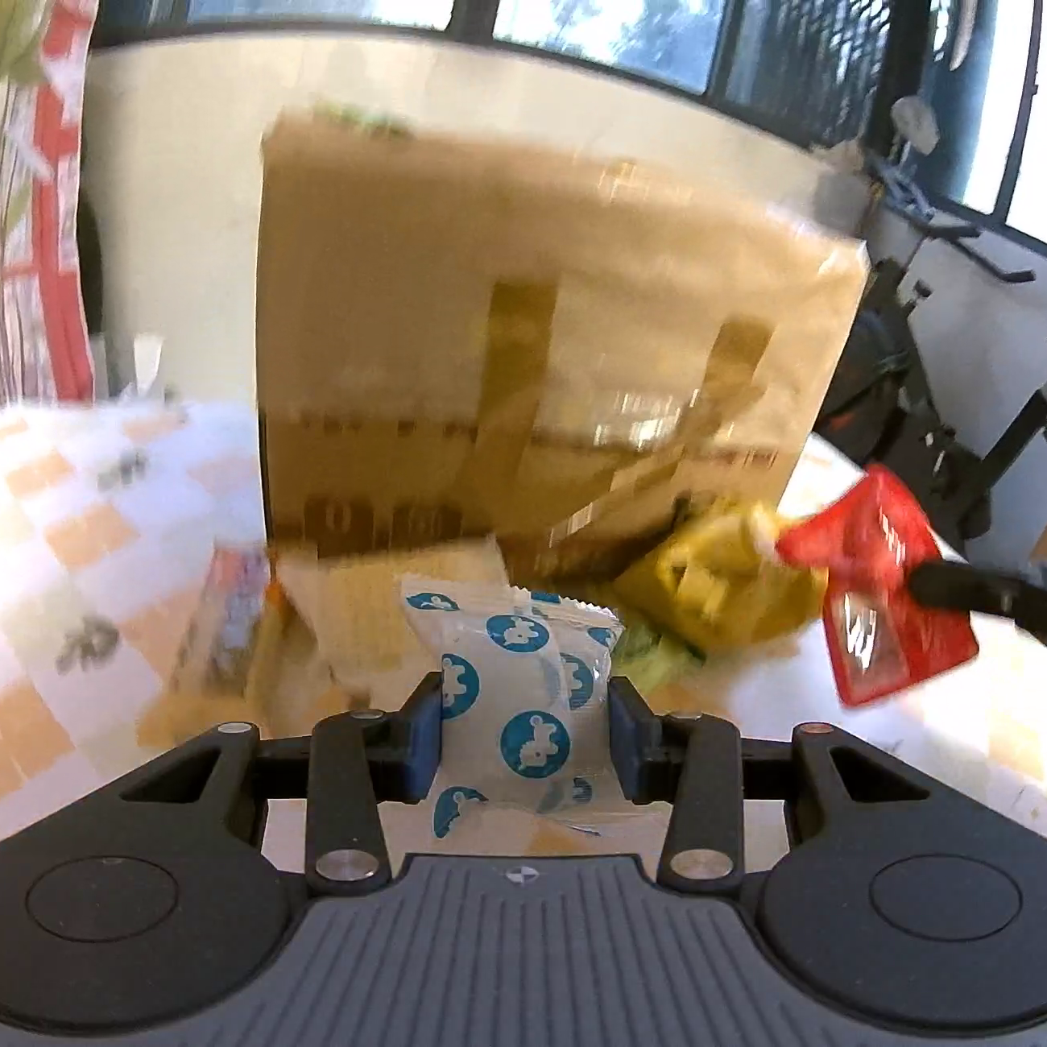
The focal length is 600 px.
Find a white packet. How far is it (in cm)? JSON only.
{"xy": [523, 660], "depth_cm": 13.2}
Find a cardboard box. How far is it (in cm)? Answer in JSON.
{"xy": [531, 347], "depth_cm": 25.4}
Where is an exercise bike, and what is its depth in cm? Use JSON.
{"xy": [880, 412], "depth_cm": 140.2}
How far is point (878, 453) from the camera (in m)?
1.459
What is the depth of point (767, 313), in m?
0.263
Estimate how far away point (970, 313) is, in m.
1.266
